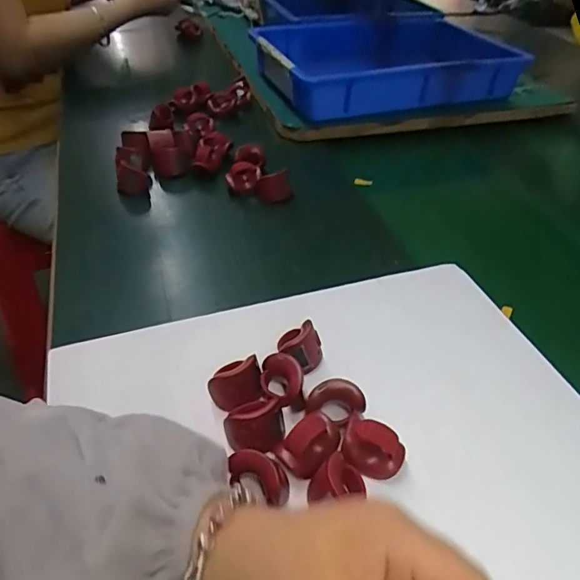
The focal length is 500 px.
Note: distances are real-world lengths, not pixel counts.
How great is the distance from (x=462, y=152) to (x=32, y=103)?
30.07 inches

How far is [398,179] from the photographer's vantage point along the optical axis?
78.2 centimetres

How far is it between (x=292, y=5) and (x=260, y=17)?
67 mm

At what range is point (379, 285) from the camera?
0.452 m

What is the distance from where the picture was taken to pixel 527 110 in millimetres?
752

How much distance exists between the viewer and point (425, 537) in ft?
0.639

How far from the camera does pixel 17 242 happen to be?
3.312ft

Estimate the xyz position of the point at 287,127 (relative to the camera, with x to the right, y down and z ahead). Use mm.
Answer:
(-4, -213, 649)

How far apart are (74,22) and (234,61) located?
255 millimetres

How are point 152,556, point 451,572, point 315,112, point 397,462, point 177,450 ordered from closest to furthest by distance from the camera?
point 451,572 → point 152,556 → point 177,450 → point 397,462 → point 315,112

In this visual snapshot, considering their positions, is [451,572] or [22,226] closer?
[451,572]

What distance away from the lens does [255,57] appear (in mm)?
759

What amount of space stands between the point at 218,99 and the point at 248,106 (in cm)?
5.6

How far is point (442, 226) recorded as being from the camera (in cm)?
102.3

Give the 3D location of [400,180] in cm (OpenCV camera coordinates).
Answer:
(17.7, -17.5, 78.9)

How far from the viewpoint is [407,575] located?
0.623 feet

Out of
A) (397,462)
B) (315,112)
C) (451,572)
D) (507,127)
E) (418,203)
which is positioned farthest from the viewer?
(418,203)

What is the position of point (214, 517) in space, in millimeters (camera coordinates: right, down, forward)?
(-33, 100, 218)

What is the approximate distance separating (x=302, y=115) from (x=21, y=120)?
518 millimetres

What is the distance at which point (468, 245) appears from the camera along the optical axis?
117.7cm

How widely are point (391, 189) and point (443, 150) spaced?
9.9cm

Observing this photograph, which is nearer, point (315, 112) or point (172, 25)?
point (315, 112)

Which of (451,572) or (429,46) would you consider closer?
(451,572)
